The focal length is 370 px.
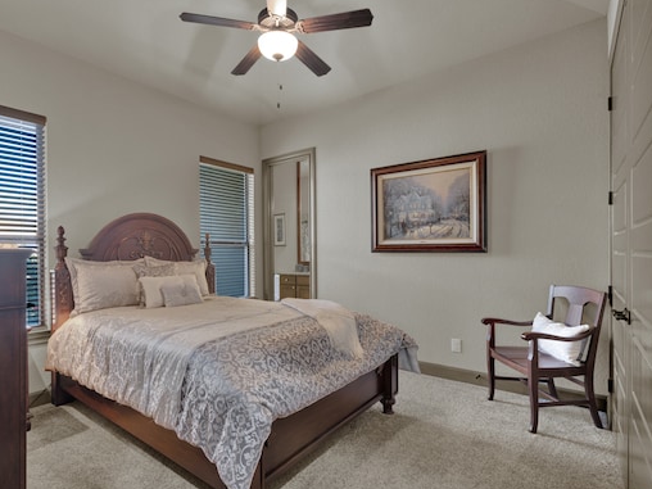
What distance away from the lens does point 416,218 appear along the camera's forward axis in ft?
12.6

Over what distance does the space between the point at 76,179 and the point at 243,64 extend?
187cm

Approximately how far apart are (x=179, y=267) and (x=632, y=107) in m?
3.42

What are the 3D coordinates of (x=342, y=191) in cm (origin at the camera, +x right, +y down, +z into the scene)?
(17, -62, 437)

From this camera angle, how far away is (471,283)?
356 cm

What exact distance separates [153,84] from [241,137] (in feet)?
4.50

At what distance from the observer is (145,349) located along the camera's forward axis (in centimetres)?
200

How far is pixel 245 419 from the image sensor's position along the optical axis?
157 cm

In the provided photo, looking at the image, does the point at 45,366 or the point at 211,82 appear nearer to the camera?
the point at 45,366

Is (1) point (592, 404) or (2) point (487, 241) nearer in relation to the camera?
(1) point (592, 404)

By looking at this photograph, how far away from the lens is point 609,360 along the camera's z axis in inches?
115

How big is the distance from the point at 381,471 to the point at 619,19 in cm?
282

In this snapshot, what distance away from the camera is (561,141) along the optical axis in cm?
313

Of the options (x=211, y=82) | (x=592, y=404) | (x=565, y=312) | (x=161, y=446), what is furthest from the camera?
(x=211, y=82)

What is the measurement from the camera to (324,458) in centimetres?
216

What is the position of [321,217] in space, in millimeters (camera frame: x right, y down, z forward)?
(-71, -332, 4524)

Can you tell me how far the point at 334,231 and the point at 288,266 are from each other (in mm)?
1193

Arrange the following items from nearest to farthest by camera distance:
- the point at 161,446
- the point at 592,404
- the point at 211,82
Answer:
the point at 161,446 < the point at 592,404 < the point at 211,82

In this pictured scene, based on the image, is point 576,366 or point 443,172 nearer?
point 576,366

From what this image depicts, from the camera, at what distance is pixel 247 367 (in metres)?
1.77

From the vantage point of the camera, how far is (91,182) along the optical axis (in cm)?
327

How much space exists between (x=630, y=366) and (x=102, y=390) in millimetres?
2829

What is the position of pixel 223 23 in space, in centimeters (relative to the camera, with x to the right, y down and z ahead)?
(-63, -136, 221)
